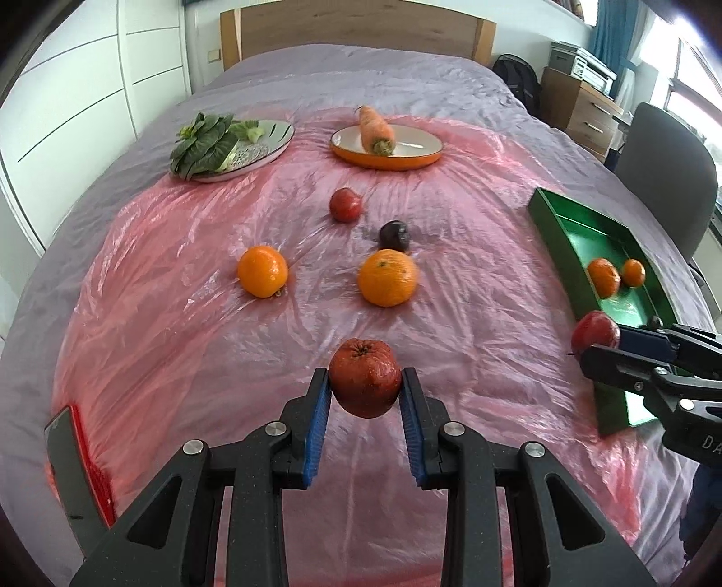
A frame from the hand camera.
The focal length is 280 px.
Operator: Would it be false to say the glossy red apple-like fruit at (594,332) is to the right of the small red fruit at (345,205) from the camera's view?
Robot: no
Operator: If pixel size alone were used to judge real size, would that method overestimate or underestimate the dark purple plum at (394,234) relative to the glossy red apple-like fruit at (594,332)?
Robot: underestimate
Operator: If this photo were printed on thin paper and viewed through the back against a light, would the small red fruit at (345,205) appear to the right or left of the glossy red apple-like fruit at (594,332)?
Robot: right
Operator: Sorting items by how far they are from the camera, farthest first, does the glossy red apple-like fruit at (594,332) come after the carrot at (376,128)?
Robot: yes
